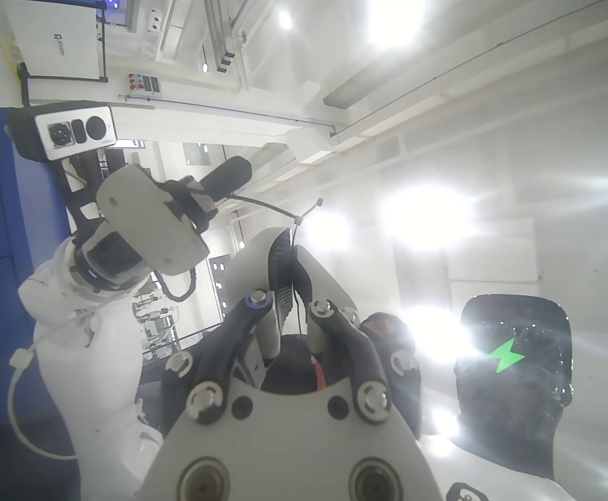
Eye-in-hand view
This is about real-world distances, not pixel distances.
the point at <362, 23> / the point at <421, 161> distance	3.36 metres.
the point at <224, 244> behind the point at <483, 51> (depth)	5.48 metres.
distance from camera to the point at <362, 23>	4.23 metres.
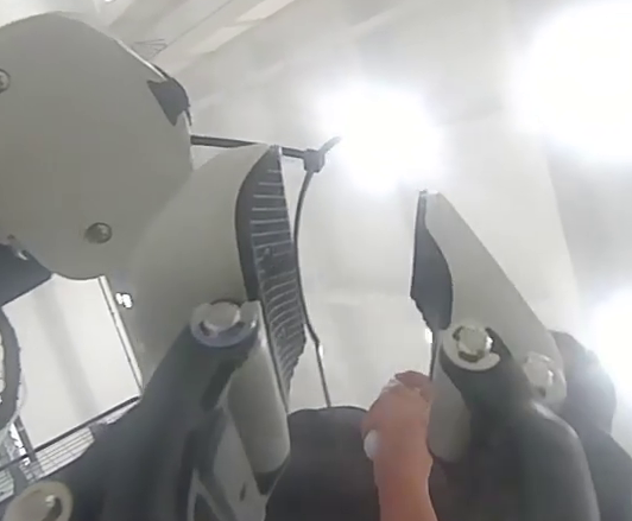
the point at <481, 195> / the point at <29, 214> distance	7.16 metres.
the point at <314, 19> behind the point at <87, 148> (depth)	7.30 metres.
distance from camera to the point at <109, 0>	7.91 metres.
